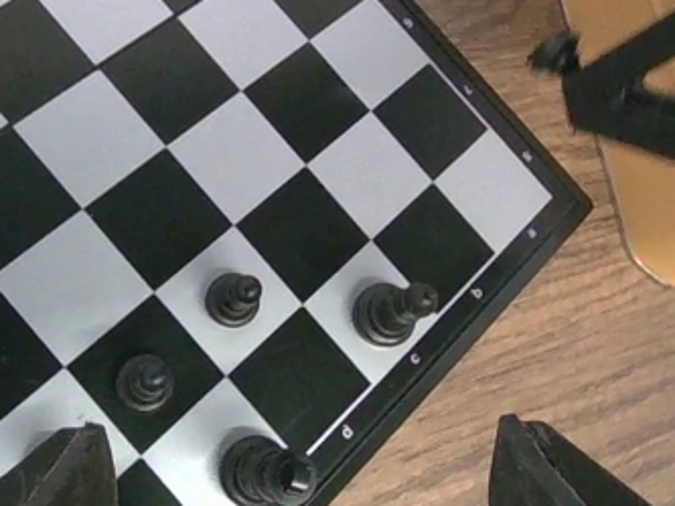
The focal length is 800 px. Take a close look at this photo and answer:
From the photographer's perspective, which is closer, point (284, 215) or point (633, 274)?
point (284, 215)

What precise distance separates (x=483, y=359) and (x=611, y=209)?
0.275 ft

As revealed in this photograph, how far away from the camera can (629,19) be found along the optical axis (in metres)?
0.292

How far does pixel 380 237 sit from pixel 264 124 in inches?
2.03

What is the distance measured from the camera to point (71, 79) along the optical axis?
232 millimetres

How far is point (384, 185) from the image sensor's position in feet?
0.856

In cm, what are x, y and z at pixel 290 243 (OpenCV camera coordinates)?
(-1.4, -0.3, 24.5)

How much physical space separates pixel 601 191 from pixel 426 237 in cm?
9.1

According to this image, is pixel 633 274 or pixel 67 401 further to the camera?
pixel 633 274

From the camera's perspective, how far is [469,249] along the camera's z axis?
0.873ft

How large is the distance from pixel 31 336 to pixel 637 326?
0.213 m

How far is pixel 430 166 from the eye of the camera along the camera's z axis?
268 mm

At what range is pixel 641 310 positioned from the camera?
1.000 feet

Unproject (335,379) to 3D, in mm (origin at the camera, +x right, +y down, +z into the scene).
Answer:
(-1, 37, 240)

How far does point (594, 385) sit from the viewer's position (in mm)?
291

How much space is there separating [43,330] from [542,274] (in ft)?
0.569

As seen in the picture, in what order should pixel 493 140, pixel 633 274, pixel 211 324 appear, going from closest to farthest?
pixel 211 324
pixel 493 140
pixel 633 274

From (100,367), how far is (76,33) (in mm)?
101

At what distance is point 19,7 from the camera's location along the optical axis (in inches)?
9.10

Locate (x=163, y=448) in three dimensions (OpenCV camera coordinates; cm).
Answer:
(-4.8, 5.3, 21.9)

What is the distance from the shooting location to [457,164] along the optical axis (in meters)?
0.272

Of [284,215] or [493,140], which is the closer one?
[284,215]

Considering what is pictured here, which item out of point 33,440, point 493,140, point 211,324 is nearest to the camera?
point 33,440
